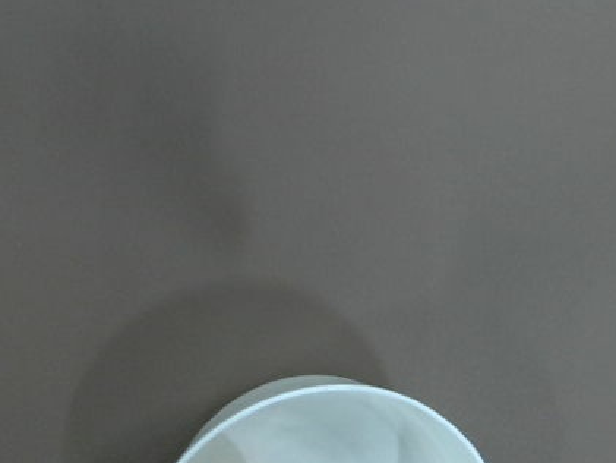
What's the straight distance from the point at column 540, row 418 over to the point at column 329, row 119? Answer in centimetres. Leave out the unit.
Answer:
13.7
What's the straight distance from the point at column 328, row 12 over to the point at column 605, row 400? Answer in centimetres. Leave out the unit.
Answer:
17.7
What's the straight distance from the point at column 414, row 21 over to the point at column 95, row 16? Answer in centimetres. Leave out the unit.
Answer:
10.5
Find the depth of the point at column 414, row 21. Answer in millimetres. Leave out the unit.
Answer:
232
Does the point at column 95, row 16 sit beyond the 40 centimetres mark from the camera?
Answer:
no
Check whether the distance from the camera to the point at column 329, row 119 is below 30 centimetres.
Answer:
yes
